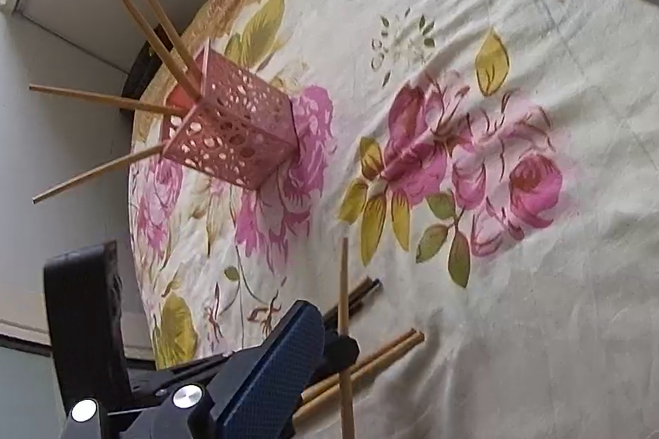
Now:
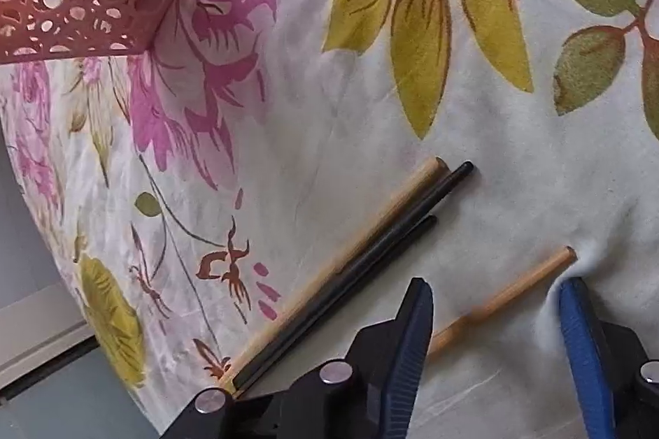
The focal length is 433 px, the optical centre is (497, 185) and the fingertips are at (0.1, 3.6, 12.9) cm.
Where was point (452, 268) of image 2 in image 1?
[364, 330]
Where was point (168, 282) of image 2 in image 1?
[228, 320]
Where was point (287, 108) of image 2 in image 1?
[316, 242]
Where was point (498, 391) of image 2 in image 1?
[371, 404]
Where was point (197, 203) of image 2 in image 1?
[261, 279]
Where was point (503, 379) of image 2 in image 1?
[376, 397]
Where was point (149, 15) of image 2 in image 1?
[260, 171]
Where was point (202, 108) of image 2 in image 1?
[278, 231]
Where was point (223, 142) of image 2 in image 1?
[284, 251]
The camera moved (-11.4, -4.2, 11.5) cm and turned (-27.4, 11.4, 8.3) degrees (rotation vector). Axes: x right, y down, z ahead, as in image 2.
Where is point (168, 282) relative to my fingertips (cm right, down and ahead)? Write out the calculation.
Match in image 1: (228, 320)
Lens distortion: too large to triangulate
Depth ≈ 17.5 cm
Right of the camera ≈ -17.3 cm
Down from the camera ≈ 5.1 cm
Offset = (right, down, depth) - fingertips = (-17.3, 5.1, 17.5) - (0.1, 3.6, 12.9) = (-17.4, 1.5, 4.6) cm
If I closed now, would that point be between the fingertips? no
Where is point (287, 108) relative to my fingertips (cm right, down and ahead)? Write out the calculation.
Match in image 1: (316, 242)
Lens distortion: noticeable, but triangulation still works here
Corrected for the turn = (316, 242) rotated by (27.4, -11.4, -8.3) degrees = (188, 61)
Shift in x = 188 - 287 = -99 px
Pixels from centre = 188 - 497 = -309 px
Depth = (focal length · move right - pixels from centre · move ahead) / shift = (433 · (-11.4) - (-309) · 11.5) / (-99) = (-4936.2 - (-3553.5)) / (-99) = -1382.7 / (-99) = 14.0 cm
Right of the camera ≈ -7.5 cm
Down from the camera ≈ -2.8 cm
Offset = (right, down, depth) - fingertips = (-7.5, -2.8, 14.0) - (0.1, 3.6, 12.9) = (-7.6, -6.4, 1.1) cm
If I closed now, would that point be between the fingertips? no
